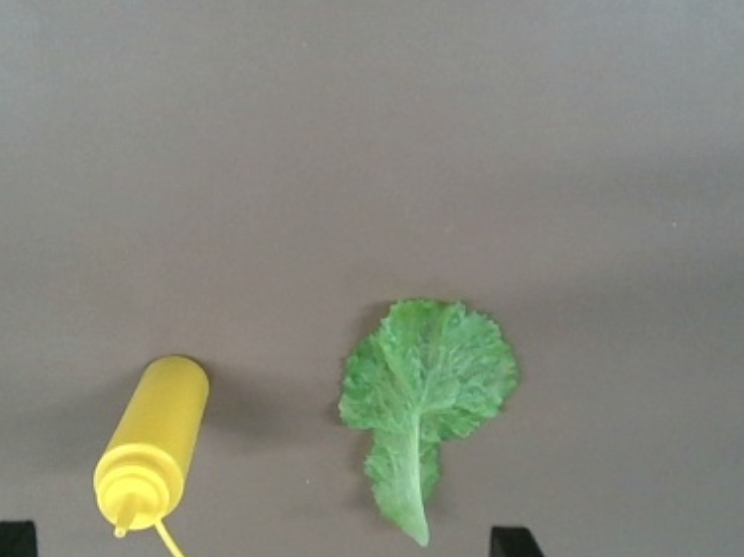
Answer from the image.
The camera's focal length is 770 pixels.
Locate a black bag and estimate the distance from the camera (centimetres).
Not in this picture.
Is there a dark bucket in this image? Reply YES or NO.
NO.
